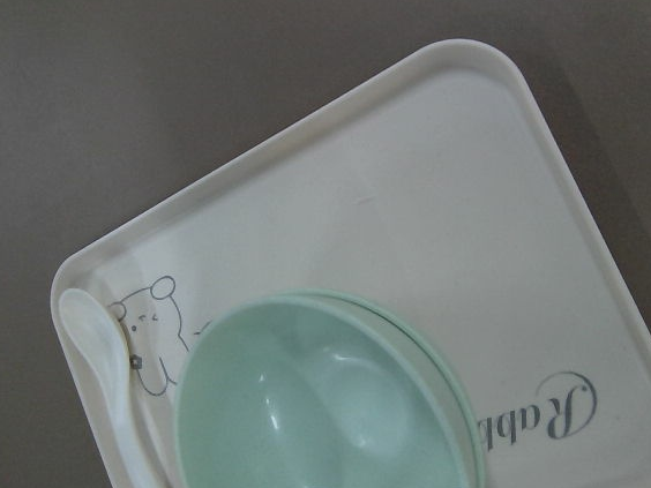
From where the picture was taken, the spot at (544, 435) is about 23.6 centimeters away.
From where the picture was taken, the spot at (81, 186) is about 33.9 centimeters away.
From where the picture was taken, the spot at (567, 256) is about 22.8 centimeters away.
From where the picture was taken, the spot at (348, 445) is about 25.9 centimeters away.
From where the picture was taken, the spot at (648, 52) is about 21.4 centimeters away.
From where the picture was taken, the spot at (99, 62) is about 32.7 centimeters away.
